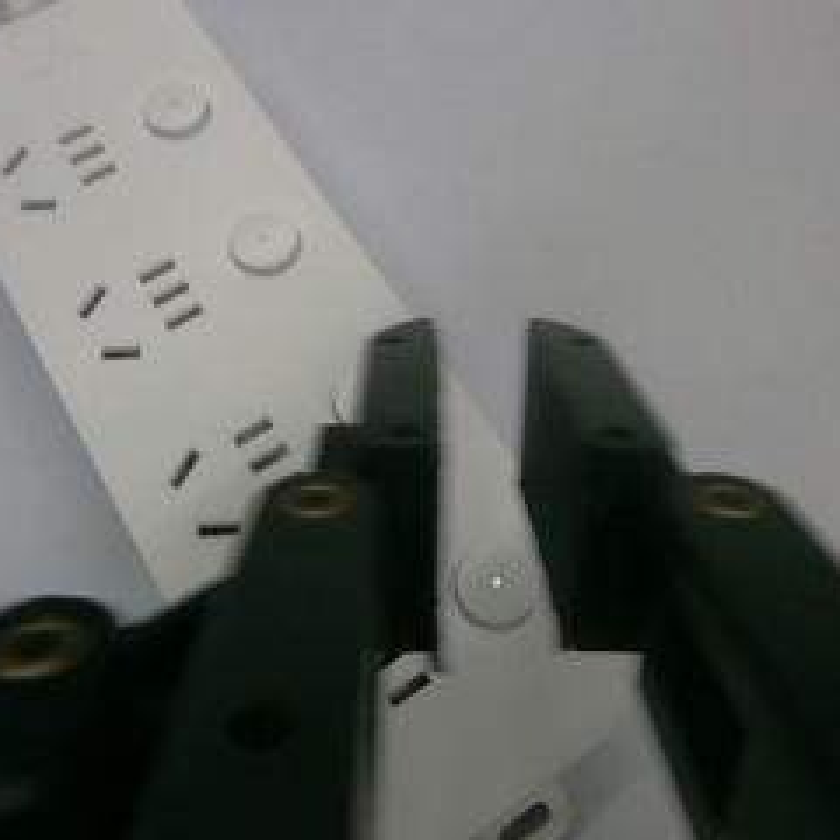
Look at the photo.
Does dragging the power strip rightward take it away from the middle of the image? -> No.
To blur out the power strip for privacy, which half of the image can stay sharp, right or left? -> Right.
